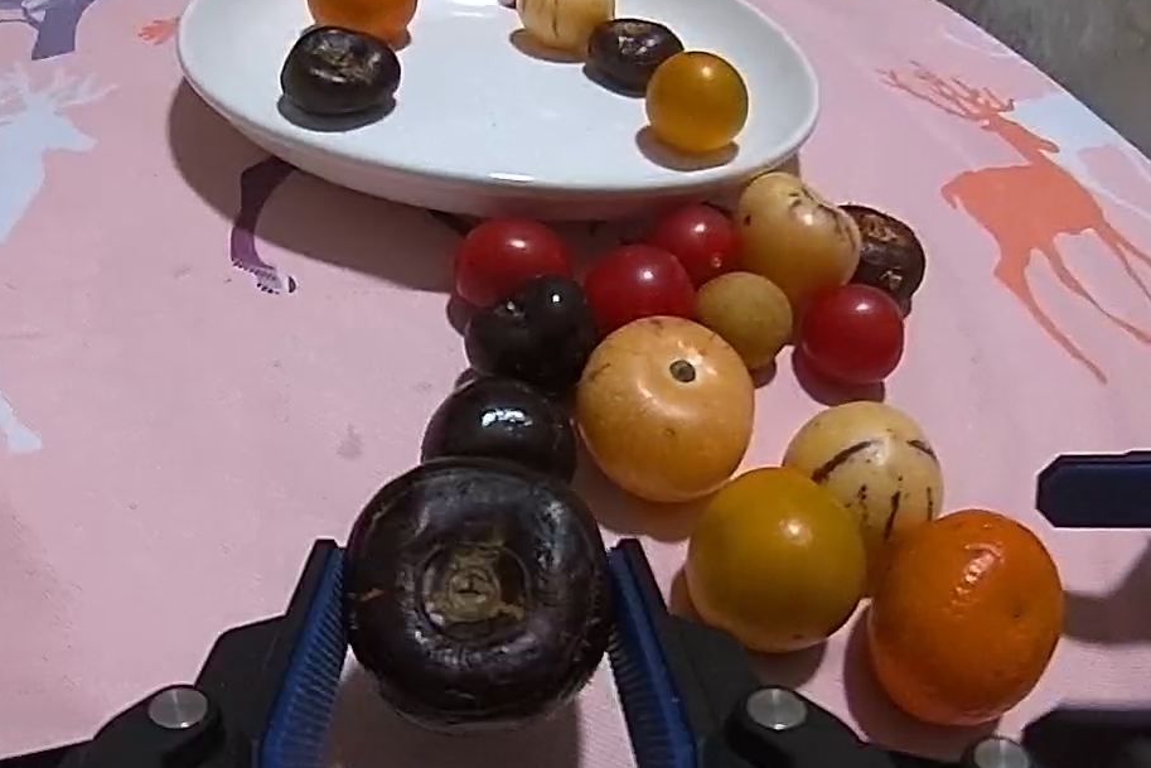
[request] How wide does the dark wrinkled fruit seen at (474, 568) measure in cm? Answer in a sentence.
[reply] I'd put it at 3.7 centimeters.
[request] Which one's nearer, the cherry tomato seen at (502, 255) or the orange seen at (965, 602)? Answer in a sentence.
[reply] The closer one is the orange.
